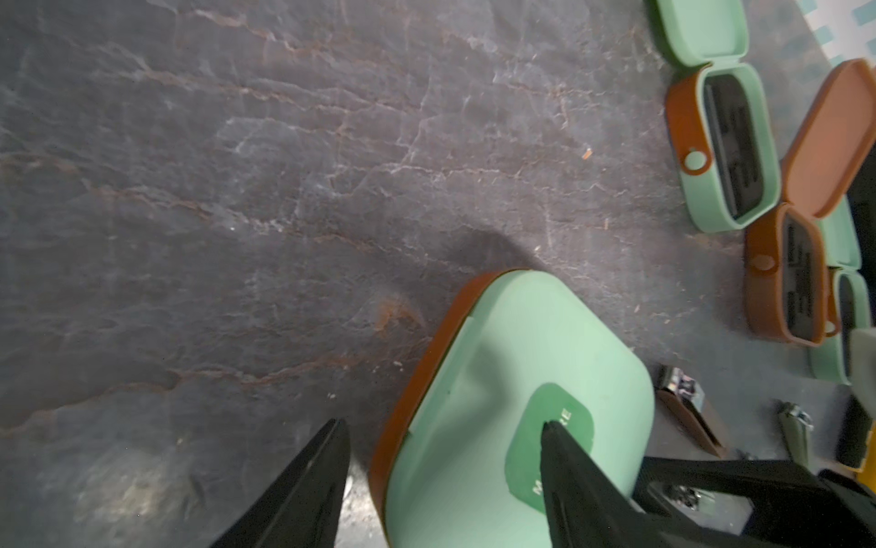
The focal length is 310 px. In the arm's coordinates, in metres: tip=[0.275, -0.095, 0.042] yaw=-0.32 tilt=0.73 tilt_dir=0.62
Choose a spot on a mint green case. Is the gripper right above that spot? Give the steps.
Mint green case: pixel (536, 362)
Spot straight below the gripper: (439, 438)
Gap right in the picture ≈ 0.039 m
Gap up in the picture ≈ 0.019 m
Picture right, in the arm's axes = (cos(yaw), sin(yaw)) = (cos(-0.32), sin(-0.32)) = (0.949, -0.315)
Picture up, in the arm's axes = (-sin(yaw), cos(yaw)) = (0.315, 0.949)
Move = gap right * picture right + gap up * picture up = 0.039 * (0.949, -0.315) + 0.019 * (0.315, 0.949) = (0.043, 0.006) m
Goal = tip + move = (0.275, -0.095) + (0.043, 0.006) = (0.318, -0.089) m
Length of the move = sqrt(0.043^2 + 0.006^2) = 0.043 m
Lined up (within 0.02 m)? 0.043 >= 0.02, so no
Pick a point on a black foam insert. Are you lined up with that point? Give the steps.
Black foam insert: pixel (798, 292)
Spot straight below the gripper: (439, 438)
Gap right in the picture ≈ 0.355 m
Gap up in the picture ≈ 0.046 m
Picture right, in the arm's axes = (cos(yaw), sin(yaw)) = (cos(-0.32), sin(-0.32)) = (0.949, -0.315)
Picture up, in the arm's axes = (-sin(yaw), cos(yaw)) = (0.315, 0.949)
Move = gap right * picture right + gap up * picture up = 0.355 * (0.949, -0.315) + 0.046 * (0.315, 0.949) = (0.351, -0.068) m
Goal = tip + move = (0.275, -0.095) + (0.351, -0.068) = (0.626, -0.163) m
Length of the move = sqrt(0.351^2 + (-0.068)^2) = 0.358 m
Lined up (within 0.02 m)? 0.358 >= 0.02, so no
